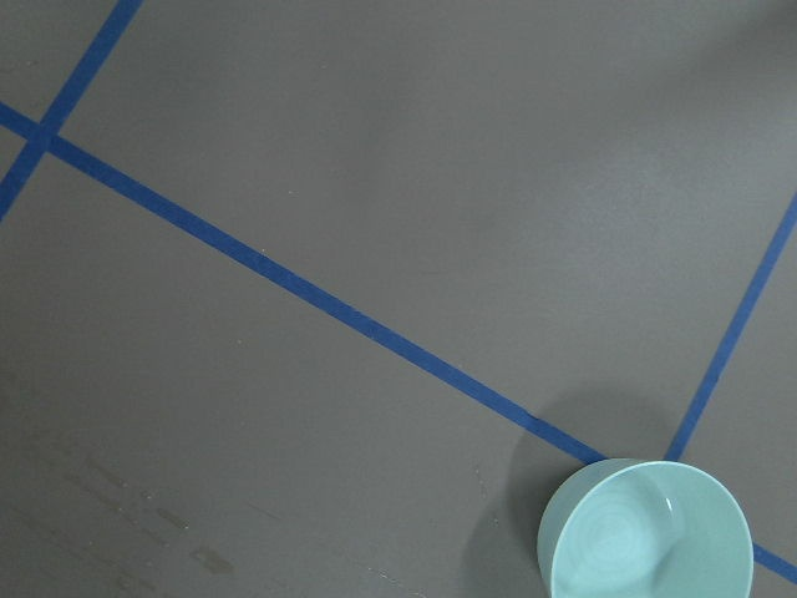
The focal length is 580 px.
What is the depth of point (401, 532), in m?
0.316
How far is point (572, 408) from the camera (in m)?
0.331
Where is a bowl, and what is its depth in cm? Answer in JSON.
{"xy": [631, 528], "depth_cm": 33.2}
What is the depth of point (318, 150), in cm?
31.0
